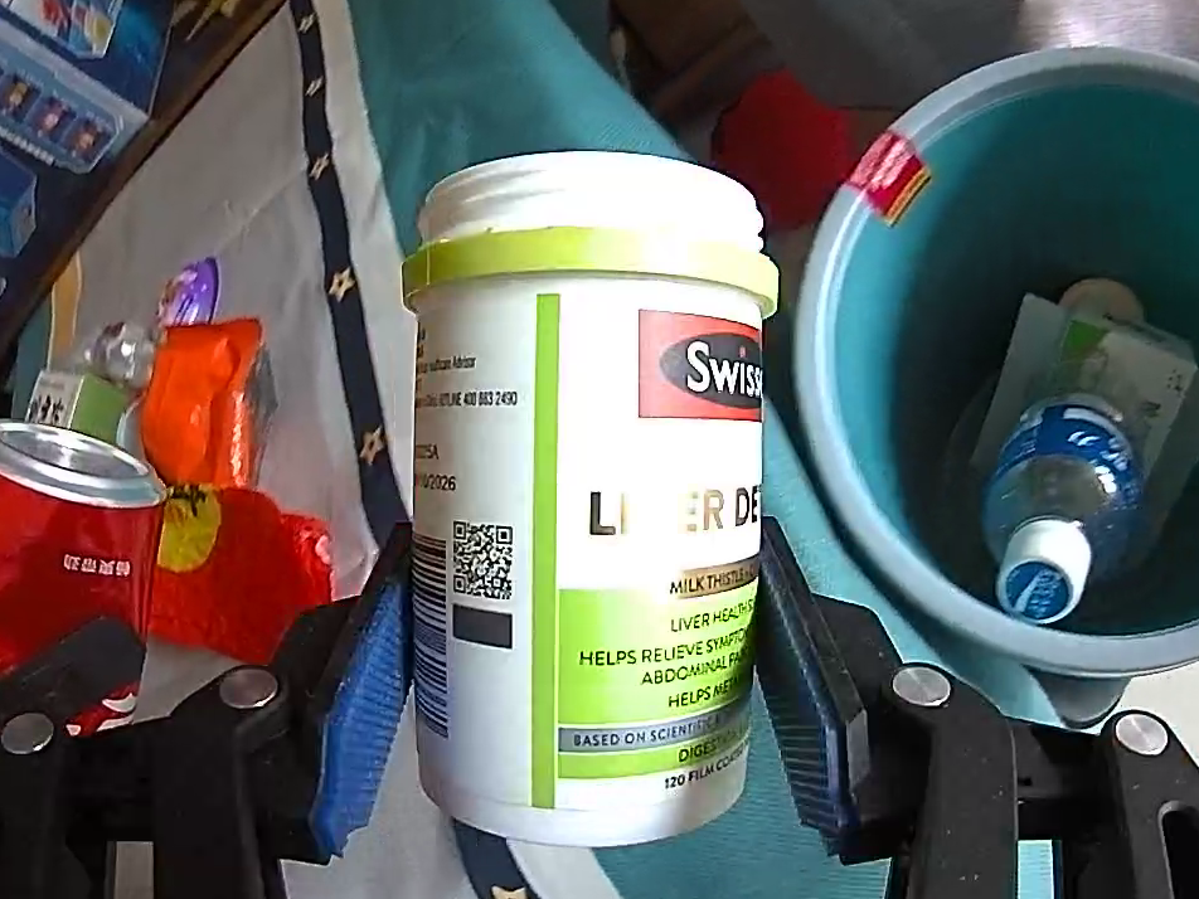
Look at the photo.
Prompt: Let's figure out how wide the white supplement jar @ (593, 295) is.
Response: Looks like 4.4 centimeters.

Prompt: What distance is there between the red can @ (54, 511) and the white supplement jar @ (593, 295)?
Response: Estimated: 13.8 centimeters.

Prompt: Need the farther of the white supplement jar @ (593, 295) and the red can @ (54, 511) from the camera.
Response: I'd go with the red can.

